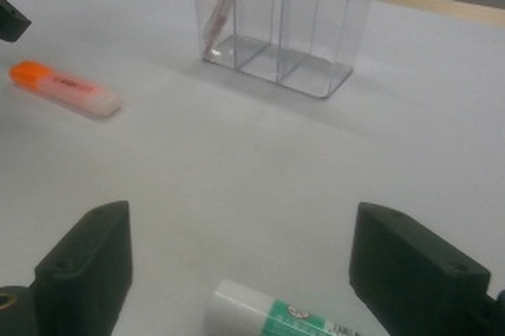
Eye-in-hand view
What's the grasp width for the orange-capped highlighter? Answer in mm. Roughly is fine. -> 23 mm
